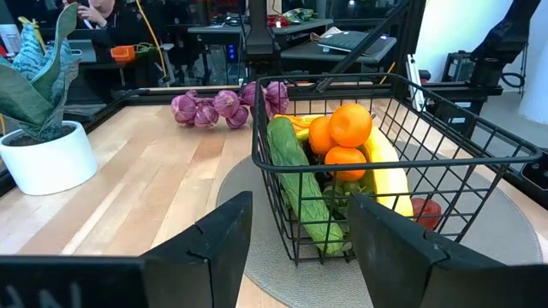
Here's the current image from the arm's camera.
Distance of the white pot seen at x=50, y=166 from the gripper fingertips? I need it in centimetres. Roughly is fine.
41
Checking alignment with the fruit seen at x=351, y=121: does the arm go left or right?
right
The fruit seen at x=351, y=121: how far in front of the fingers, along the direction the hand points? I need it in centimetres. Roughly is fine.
19
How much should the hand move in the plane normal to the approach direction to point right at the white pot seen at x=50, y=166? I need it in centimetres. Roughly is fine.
left by 31; down by 8
